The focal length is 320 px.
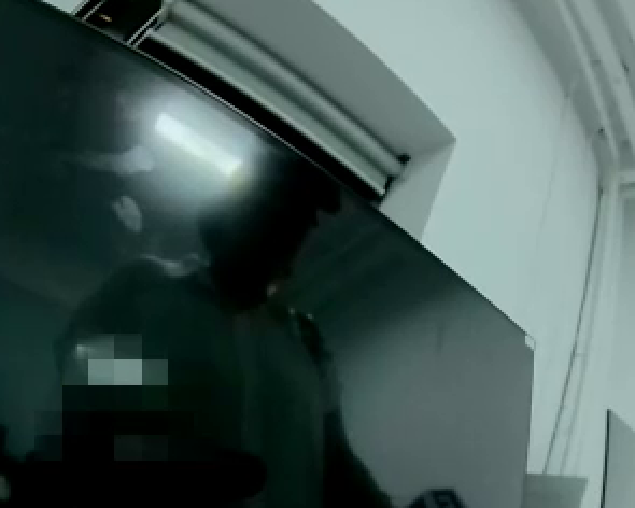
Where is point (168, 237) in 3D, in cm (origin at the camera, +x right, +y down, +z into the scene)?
(-6.2, -0.9, 14.4)

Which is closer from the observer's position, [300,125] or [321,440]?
[321,440]

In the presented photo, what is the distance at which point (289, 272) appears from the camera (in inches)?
6.63

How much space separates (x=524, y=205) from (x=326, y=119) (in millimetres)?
671

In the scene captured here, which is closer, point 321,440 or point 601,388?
point 321,440

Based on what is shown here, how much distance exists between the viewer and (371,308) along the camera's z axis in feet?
0.618

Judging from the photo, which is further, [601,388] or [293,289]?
[601,388]

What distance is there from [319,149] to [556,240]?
0.946 metres

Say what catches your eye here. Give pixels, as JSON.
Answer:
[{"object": "dark screen", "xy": [57, 358]}]

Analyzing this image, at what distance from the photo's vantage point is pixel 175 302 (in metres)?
0.137

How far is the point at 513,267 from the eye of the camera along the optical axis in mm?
902

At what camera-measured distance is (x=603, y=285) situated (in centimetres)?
117.9

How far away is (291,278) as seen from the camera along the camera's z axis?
16.8 centimetres

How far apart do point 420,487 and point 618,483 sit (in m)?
0.709

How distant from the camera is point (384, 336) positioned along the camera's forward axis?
18.7cm

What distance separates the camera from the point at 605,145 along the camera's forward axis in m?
1.444

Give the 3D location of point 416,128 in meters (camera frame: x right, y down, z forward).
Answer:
(0.236, -0.337, 0.852)

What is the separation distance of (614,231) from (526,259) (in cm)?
97.0
